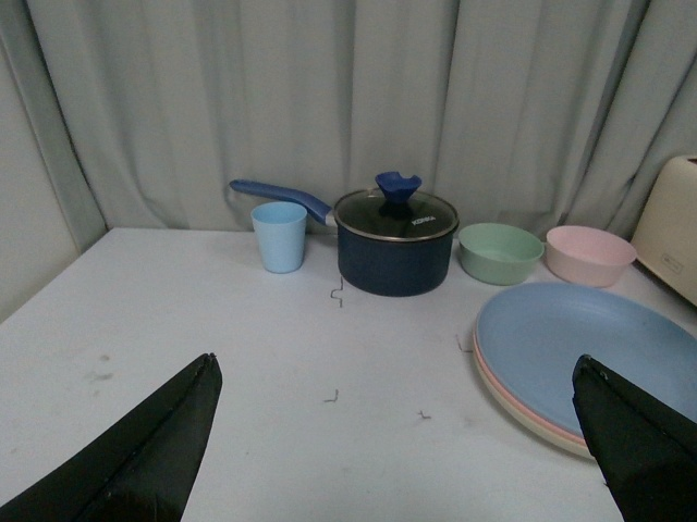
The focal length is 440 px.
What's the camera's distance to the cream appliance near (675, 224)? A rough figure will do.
The camera sees the cream appliance near (675, 224) at a depth of 0.58 metres.
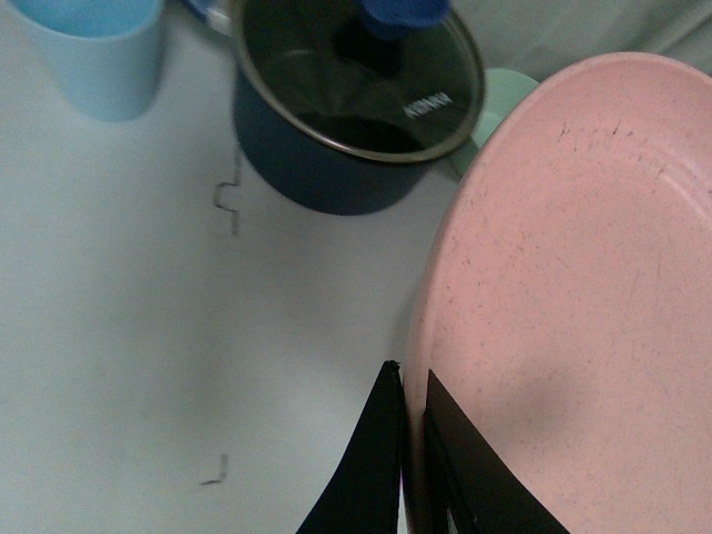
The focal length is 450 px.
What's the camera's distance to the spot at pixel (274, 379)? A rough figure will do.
The camera sees the spot at pixel (274, 379) at a depth of 0.29 metres.
